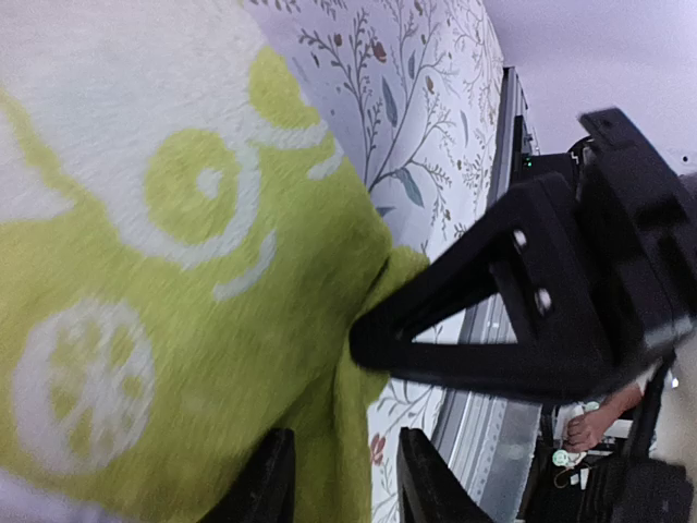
Question: Farther one, the point at (183, 286) or the point at (443, 51)?
(A) the point at (183, 286)
(B) the point at (443, 51)
Answer: (B)

Question: Guess how far the point at (134, 256) is from the lens.
(A) 6.2 centimetres
(B) 2.0 centimetres
(C) 3.5 centimetres
Answer: (A)

Question: Estimate depth: the point at (523, 32).
(A) 83.0 centimetres
(B) 166.5 centimetres
(C) 41.4 centimetres
Answer: (C)

Question: So how far away from us is the point at (569, 216) in this picture?
(A) 9.6 centimetres
(B) 6.6 centimetres
(C) 4.5 centimetres
Answer: (A)

Question: In terms of distance from the camera, does the point at (441, 104) exceed the point at (175, 98)?
(A) Yes
(B) No
Answer: (A)

